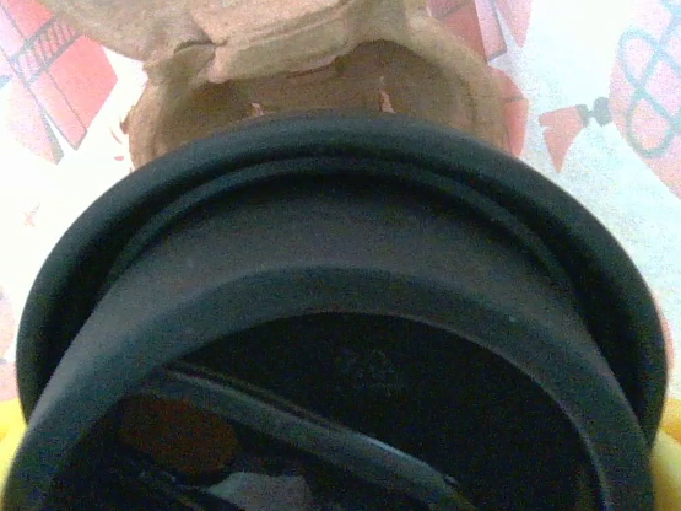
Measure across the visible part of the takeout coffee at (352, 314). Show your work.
Actual span ≈ 10.1 cm
Edge pixels: (23, 314), (659, 314)
Span in the image = 659 - 23 = 636 px
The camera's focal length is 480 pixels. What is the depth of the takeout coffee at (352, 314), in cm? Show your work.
Distance = focal length · actual span / span in the image = 480 · 10.1 / 636 = 7.6 cm
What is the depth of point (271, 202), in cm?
7.1
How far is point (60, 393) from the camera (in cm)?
6.2
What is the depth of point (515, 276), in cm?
6.5
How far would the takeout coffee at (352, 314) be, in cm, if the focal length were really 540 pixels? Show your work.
Distance = focal length · actual span / span in the image = 540 · 10.1 / 636 = 8.6 cm
